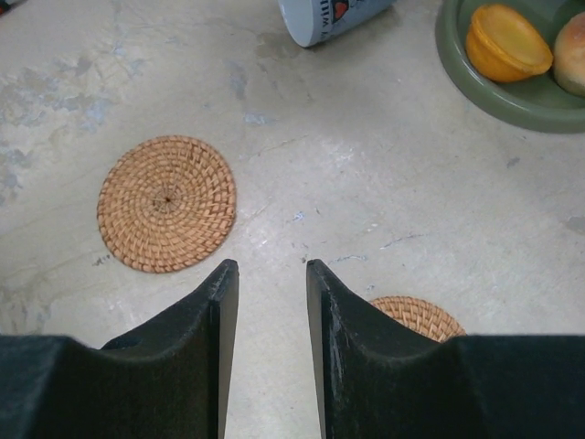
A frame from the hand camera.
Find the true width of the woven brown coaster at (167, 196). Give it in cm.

10.7 cm

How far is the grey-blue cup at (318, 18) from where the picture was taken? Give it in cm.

28.2 cm

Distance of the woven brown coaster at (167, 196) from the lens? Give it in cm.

29.7 cm

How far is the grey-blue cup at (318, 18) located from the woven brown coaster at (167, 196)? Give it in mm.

168 mm

